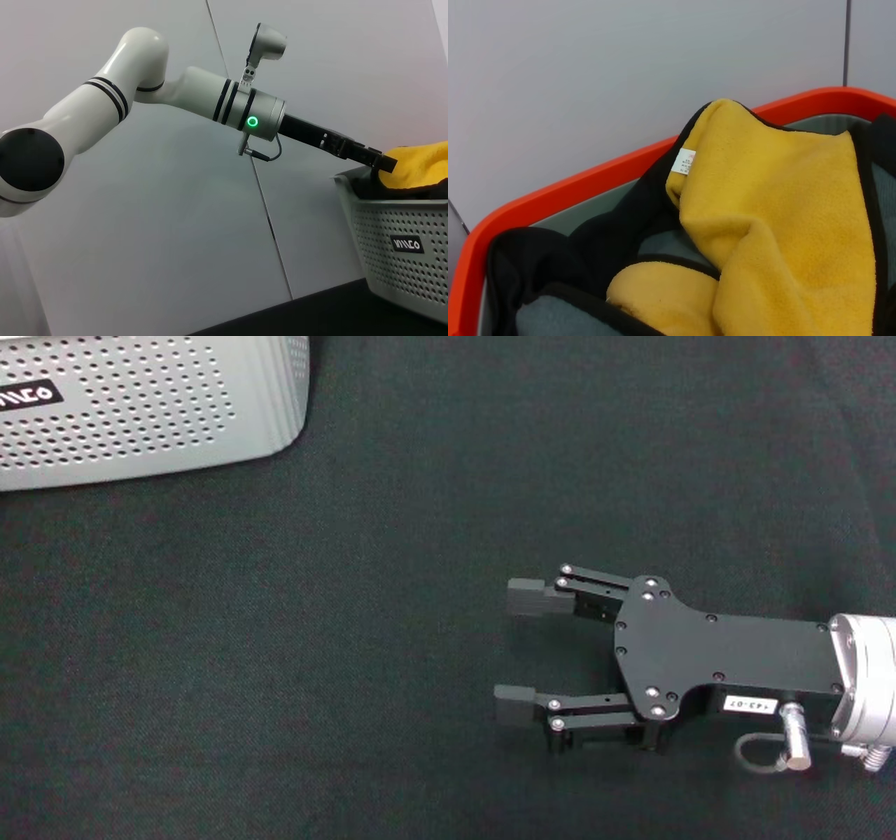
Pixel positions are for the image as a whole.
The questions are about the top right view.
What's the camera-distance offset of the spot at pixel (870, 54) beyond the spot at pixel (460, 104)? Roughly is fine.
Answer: 4 inches.
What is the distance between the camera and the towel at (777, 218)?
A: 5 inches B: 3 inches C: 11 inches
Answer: C
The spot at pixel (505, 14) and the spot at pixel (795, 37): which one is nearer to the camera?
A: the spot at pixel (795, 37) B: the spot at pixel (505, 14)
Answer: B
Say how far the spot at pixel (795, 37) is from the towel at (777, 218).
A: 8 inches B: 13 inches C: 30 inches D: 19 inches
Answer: A
